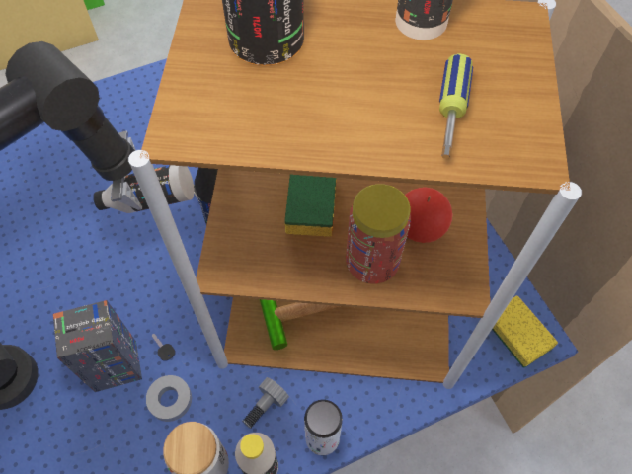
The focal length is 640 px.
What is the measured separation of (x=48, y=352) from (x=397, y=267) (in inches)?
24.84

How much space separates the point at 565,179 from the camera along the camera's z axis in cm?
54.5

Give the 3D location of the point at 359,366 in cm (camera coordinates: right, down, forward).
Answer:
(7.2, 21.3, 104.3)

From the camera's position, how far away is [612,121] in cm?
97.8

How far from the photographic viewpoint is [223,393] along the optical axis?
3.374ft

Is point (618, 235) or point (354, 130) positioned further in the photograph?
point (618, 235)

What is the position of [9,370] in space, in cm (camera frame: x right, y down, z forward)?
(-45.9, 20.0, 95.2)

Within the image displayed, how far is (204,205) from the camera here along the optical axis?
1.084 m

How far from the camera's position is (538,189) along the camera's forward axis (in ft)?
1.776

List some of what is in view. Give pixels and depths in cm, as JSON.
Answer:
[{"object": "key", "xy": [164, 350], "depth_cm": 106.1}, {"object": "screwdriver", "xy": [454, 95], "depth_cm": 55.9}, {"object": "box", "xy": [97, 346], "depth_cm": 88.6}, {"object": "bottle", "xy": [256, 454], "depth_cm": 82.9}]

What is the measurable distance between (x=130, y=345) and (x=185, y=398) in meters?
0.122

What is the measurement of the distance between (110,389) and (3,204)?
438 millimetres

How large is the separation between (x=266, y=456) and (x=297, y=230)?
30.9 cm

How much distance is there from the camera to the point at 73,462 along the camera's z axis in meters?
0.976

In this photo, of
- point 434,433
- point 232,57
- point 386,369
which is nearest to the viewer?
point 232,57

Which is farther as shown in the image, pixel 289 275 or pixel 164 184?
pixel 164 184

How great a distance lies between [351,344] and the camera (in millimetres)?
1062

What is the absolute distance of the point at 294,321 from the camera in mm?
1082
